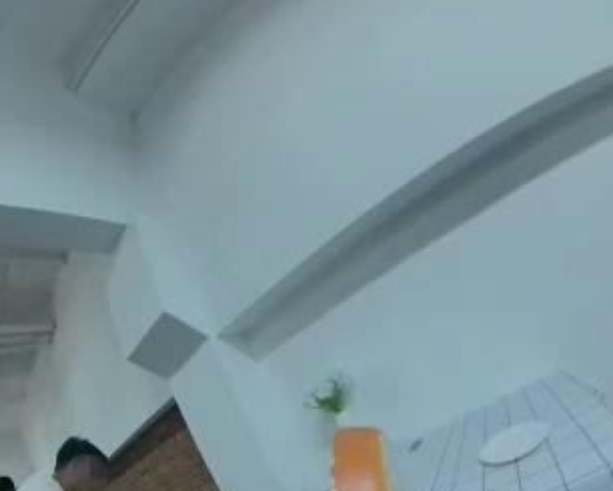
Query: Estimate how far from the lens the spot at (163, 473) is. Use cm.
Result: 161.4 centimeters.
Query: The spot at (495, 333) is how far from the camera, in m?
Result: 0.804 meters.
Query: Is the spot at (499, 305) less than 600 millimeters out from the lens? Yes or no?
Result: No.
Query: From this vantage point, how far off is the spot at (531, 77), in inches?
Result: 30.9 inches.
